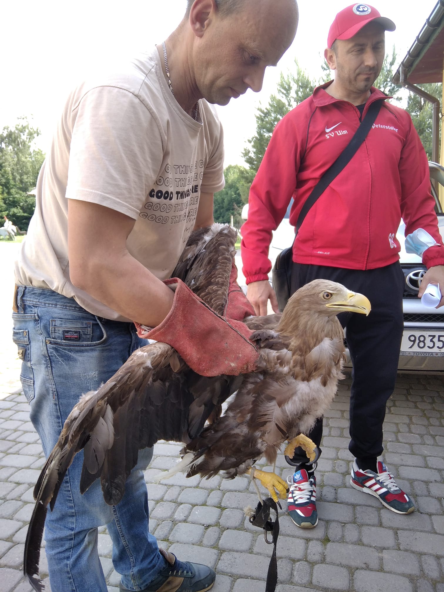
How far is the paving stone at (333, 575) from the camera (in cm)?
267.6
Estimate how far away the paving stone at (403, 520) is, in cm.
314.3
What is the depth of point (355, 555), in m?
2.838
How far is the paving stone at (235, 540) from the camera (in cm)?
302.0
